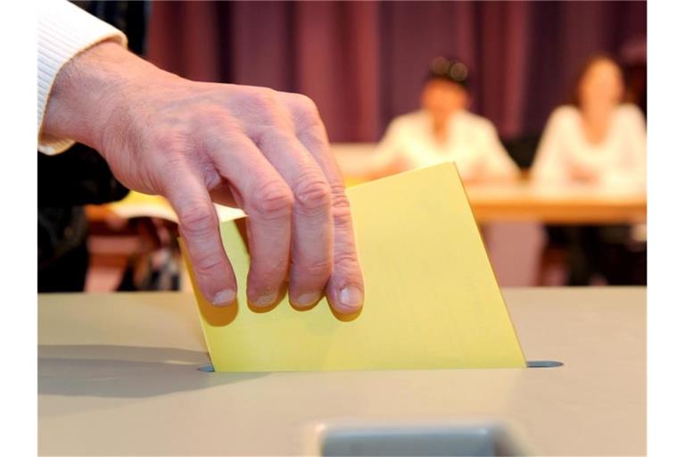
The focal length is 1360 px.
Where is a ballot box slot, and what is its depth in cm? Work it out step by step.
Position in the image: (529, 363)
Edge pixels: (197, 369), (561, 363)
Span in the image = √((561 - 197)² + (369 - 363)²) = 364 px
Real span ≈ 18.1 cm
Depth = focal length · real span / span in the image = 1360 · 18.1 / 364 = 67.6 cm
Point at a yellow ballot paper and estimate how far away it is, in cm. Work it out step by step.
Position in the image: (400, 294)
Edge pixels: (207, 342), (488, 261)
Span in the image = √((488 - 207)² + (342 - 261)²) = 292 px
Real span ≈ 14.4 cm
Depth = focal length · real span / span in the image = 1360 · 14.4 / 292 = 67.1 cm
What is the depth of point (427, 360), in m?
0.66
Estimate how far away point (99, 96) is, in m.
0.70
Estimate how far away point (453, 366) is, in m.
0.66
